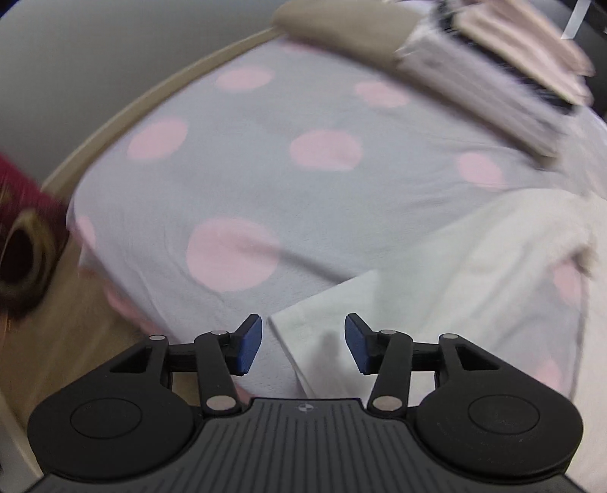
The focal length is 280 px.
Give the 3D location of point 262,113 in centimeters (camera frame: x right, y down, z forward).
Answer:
(-5.0, -16.1, 29.3)

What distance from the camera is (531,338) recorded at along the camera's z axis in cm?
20.1

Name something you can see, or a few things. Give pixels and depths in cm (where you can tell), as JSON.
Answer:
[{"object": "beige pillow", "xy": [341, 30], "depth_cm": 33.6}, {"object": "sleeve cuff", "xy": [326, 303], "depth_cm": 20.4}, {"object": "red plush toy", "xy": [22, 235]}]

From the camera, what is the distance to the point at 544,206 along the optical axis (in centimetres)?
27.7

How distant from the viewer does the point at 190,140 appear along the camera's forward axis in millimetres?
269

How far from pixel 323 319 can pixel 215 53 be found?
1.494 meters

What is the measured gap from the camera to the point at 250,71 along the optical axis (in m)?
0.334

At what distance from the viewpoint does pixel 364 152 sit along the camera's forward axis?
0.276 meters

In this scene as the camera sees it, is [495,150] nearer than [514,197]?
No

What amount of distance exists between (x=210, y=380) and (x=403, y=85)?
42.6cm

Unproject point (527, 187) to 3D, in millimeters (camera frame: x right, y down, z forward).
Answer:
(295, -90, 286)

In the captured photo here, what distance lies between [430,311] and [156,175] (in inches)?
11.00

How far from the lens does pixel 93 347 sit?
0.596m

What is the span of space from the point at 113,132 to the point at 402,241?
124.4cm

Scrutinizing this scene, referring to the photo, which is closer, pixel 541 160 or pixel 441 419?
pixel 441 419

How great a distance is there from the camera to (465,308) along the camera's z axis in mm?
209

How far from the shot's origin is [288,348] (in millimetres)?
191
